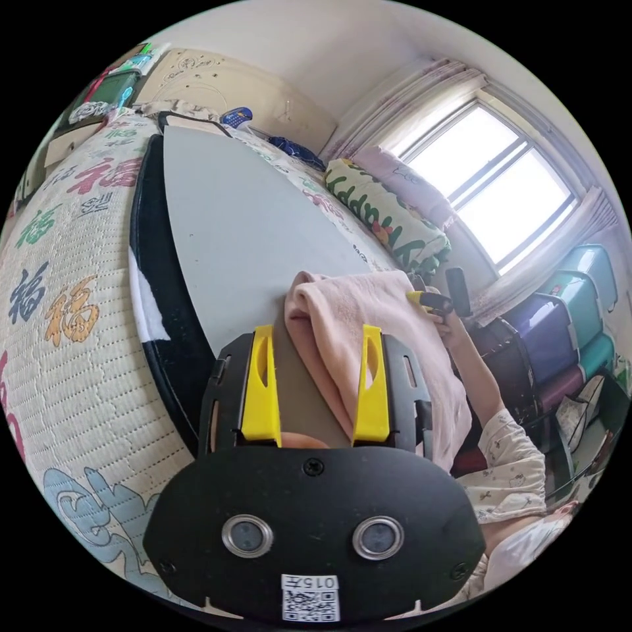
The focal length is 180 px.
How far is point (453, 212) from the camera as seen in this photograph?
0.942 m

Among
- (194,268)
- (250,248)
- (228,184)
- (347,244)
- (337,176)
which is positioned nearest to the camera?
(194,268)

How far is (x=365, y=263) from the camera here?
23.17 inches

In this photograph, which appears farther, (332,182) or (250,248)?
(332,182)

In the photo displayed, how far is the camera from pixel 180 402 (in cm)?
12.5

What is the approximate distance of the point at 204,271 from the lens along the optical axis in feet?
0.660

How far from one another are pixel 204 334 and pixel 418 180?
60.98 inches

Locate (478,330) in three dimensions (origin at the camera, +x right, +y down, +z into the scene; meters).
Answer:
(1.320, 0.071, 1.182)

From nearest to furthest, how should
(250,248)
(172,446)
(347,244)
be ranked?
(172,446) → (250,248) → (347,244)

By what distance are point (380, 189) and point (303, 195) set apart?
30.43 inches

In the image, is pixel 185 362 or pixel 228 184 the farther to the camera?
pixel 228 184

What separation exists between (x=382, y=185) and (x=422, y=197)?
12.06 inches

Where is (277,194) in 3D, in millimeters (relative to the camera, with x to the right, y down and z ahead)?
(-130, -402, 491)

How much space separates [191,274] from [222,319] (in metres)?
0.073

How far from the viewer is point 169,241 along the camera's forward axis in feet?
0.607

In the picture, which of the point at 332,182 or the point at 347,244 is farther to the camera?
the point at 332,182

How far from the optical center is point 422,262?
101.4 cm

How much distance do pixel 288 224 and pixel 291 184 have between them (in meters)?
0.448

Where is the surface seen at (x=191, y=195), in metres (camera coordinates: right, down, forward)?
(-0.245, -0.245, 0.254)

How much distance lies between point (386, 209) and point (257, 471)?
4.452 feet

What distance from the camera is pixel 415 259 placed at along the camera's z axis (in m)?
1.015

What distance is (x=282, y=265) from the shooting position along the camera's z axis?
0.992 feet

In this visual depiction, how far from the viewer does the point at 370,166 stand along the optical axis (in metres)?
1.148
